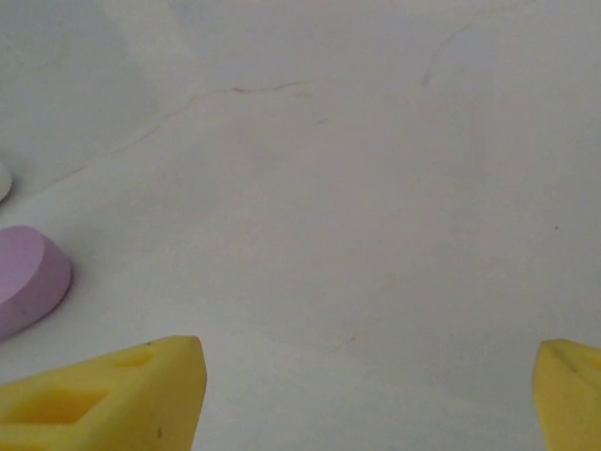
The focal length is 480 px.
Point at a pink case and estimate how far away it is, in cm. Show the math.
Pixel: (17, 282)
Edge pixels: (23, 226), (23, 328)
Apparent size = 328 − 226 = 102 px
Real size ≈ 4.3 cm
Distance from the camera = focal length × real size / apparent size = 480 × 4.3 / 102 = 20.2 cm
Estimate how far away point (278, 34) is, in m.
0.306
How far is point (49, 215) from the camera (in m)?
0.239
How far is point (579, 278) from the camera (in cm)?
18.3
